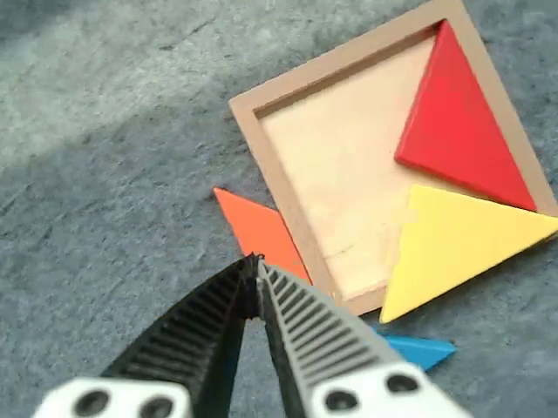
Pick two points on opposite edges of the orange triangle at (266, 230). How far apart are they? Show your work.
True size: about 2.5 cm
Edge pixels: (238, 244), (283, 222)
Size in the image = sqrt((283 - 238)^2 + (244 - 222)^2) = 50 px
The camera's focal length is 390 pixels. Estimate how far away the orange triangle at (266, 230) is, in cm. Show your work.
Distance = focal length * true size / size in the image = 390 * 2.5 / 50 = 19.5 cm
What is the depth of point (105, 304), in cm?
20.7
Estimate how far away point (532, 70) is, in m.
0.19
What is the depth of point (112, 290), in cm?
20.6
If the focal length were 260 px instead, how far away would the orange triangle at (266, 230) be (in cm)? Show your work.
Distance = focal length * true size / size in the image = 260 * 2.5 / 50 = 13.0 cm
